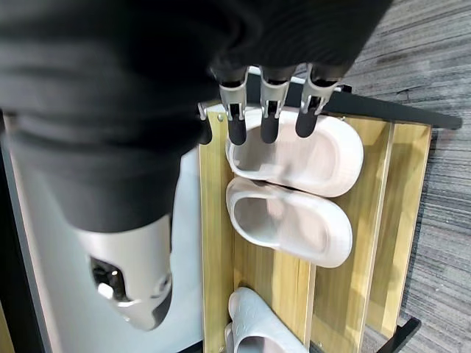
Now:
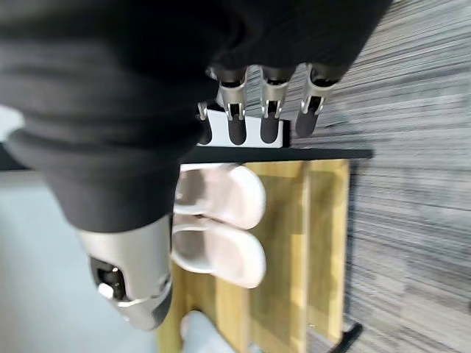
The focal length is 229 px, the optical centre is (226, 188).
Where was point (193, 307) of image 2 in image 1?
[242, 283]
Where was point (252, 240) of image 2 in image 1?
[336, 210]
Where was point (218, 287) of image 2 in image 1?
[276, 264]
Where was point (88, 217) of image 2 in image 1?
on the gripper
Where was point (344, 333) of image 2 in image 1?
[398, 328]
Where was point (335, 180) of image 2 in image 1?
[412, 154]
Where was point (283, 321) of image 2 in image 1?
[338, 307]
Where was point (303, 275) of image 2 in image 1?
[370, 260]
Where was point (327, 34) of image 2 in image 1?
on the gripper
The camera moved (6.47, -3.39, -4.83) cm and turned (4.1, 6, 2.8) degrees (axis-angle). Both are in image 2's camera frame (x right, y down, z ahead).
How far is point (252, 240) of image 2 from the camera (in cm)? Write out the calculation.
In image 1: (336, 210)
Lens distortion: small
Corrected for the turn = (336, 210) rotated by (-4.1, -6, -2.8) degrees = (310, 221)
Shift in x = 310 - 252 = 58 px
Pixels from centre = 310 - 226 = 84 px
Depth = (focal length * move right - pixels from centre * move ahead) / shift = (229 * 6.47 - 84 * (-4.83)) / 58 = (1481.63 - (-405.72)) / 58 = 1887.35 / 58 = 32.5 cm
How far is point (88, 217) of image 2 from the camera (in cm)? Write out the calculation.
In image 1: it moves with the camera, so can't triangulate
Estimated depth ~ 5.1 cm
